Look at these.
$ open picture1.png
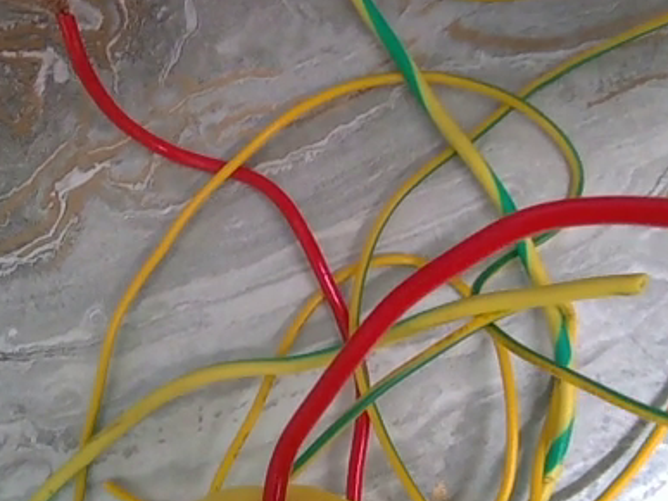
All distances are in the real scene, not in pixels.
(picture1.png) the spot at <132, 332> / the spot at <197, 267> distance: 2 cm
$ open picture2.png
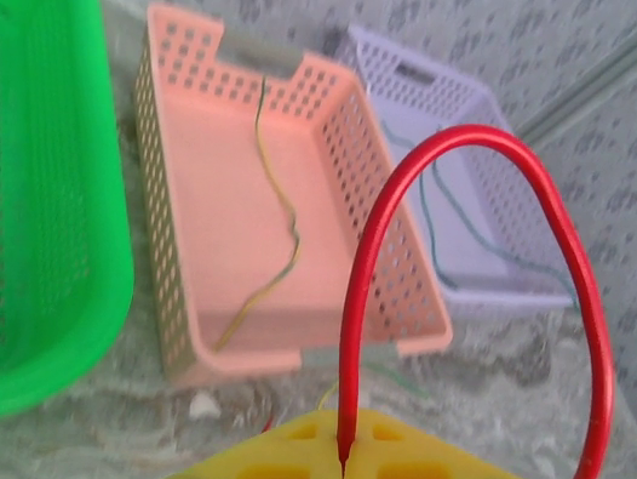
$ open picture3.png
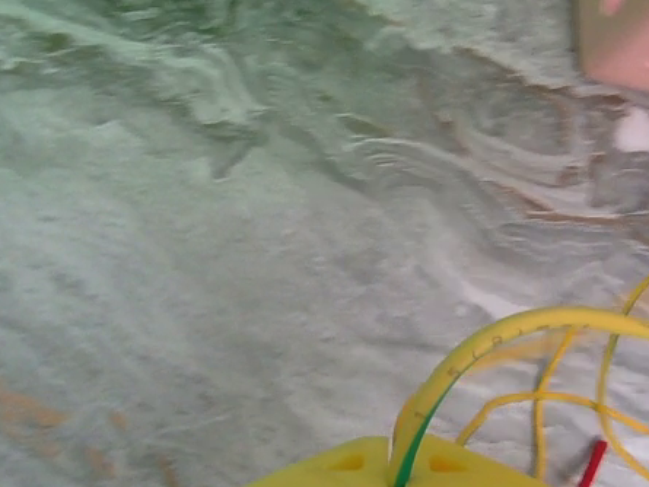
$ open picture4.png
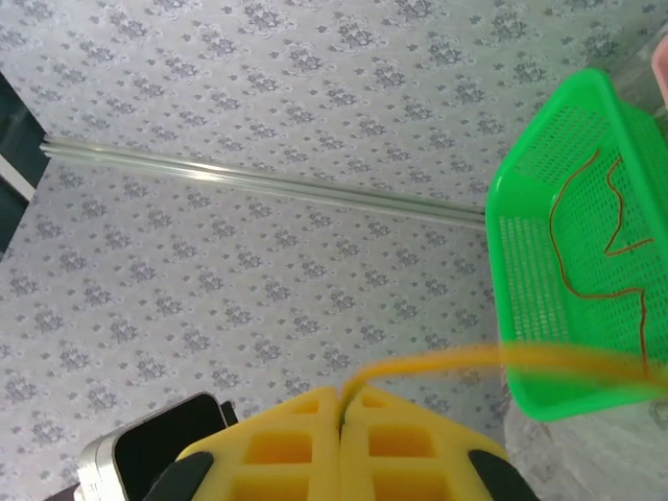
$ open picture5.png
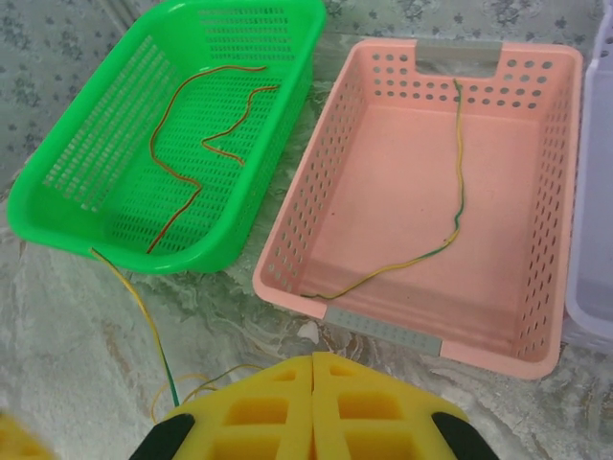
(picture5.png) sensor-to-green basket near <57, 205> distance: 41 cm
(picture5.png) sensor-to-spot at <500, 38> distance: 48 cm
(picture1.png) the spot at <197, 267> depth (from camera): 13 cm
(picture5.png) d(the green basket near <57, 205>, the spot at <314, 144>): 30 cm
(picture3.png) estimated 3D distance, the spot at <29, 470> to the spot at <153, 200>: 7 cm
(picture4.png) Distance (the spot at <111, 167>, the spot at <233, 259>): 34 cm
